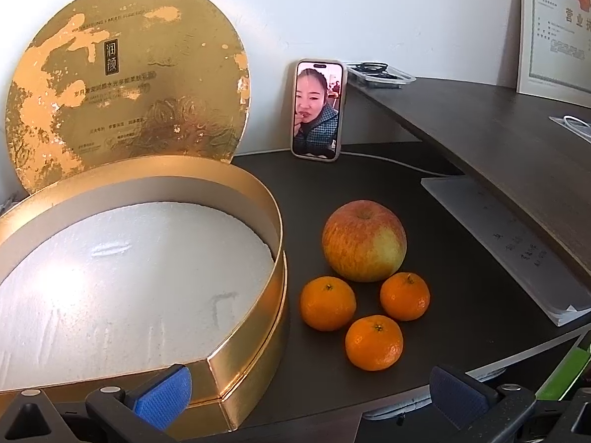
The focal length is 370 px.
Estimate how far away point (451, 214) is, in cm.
47.0
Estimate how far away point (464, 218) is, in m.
0.462
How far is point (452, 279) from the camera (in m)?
0.373
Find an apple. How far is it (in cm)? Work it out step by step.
Position in the image: (363, 239)
Edges: (322, 241), (406, 241)
Apparent size = 406 - 322 = 84 px
Real size ≈ 8.1 cm
Distance = focal length × real size / apparent size = 370 × 8.1 / 84 = 35.7 cm
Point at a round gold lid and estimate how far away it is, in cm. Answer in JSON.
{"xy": [139, 69], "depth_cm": 38.7}
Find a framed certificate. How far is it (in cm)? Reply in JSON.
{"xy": [572, 57], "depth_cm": 57.4}
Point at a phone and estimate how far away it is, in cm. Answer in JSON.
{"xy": [319, 96], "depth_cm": 52.7}
